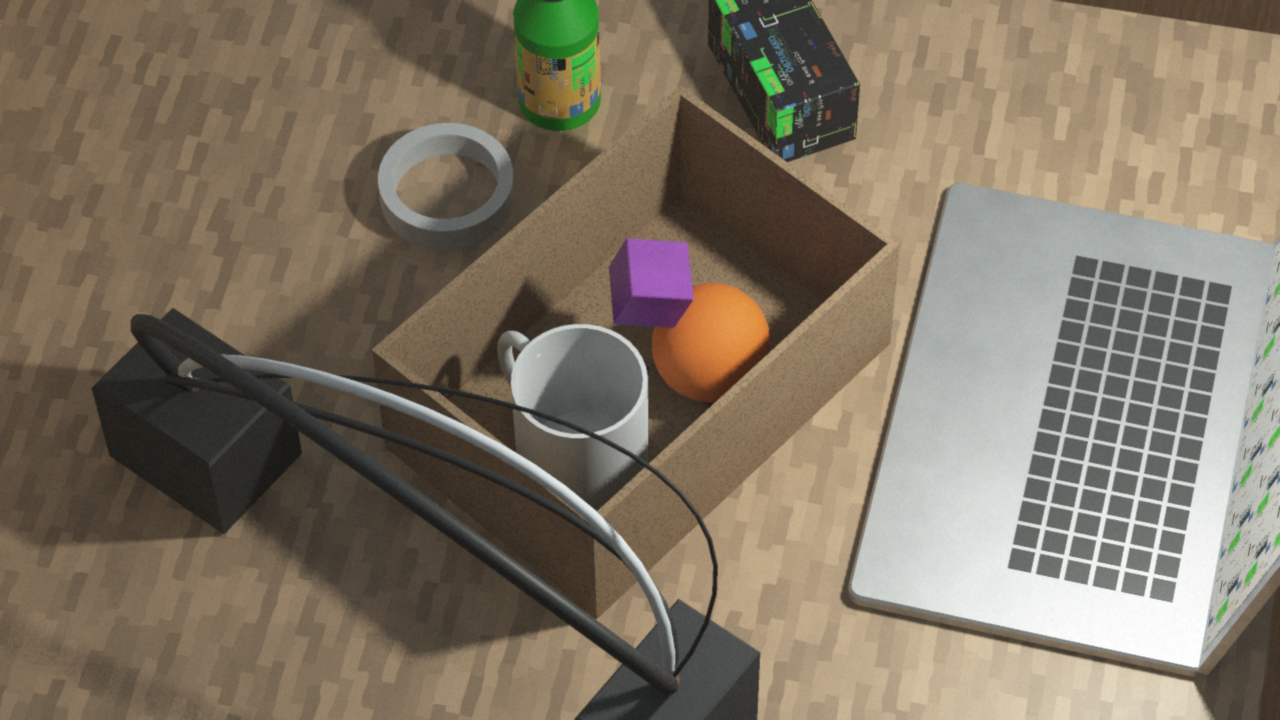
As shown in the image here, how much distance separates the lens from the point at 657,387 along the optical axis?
2.296 meters

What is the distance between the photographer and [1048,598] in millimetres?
2189

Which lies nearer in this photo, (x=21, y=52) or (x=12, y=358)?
(x=12, y=358)

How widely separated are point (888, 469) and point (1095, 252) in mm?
237

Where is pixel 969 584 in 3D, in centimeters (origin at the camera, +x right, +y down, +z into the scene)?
(21.9, 14.9, 219.6)

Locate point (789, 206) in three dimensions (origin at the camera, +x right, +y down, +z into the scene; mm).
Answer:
(103, -106, 2282)

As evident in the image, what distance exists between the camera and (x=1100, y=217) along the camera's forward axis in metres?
2.362

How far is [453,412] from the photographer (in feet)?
7.041

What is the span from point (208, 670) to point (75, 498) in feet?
0.547

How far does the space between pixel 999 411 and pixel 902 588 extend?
15.7 cm

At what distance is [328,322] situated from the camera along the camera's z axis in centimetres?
233.2

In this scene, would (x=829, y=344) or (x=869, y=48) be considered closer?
(x=829, y=344)

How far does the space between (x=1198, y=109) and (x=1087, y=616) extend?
17.63 inches

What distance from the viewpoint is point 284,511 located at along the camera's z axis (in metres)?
2.246

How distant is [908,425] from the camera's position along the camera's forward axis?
2266 millimetres

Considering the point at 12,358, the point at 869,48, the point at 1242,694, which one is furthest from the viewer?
the point at 869,48

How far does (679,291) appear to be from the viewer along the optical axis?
2.199 metres
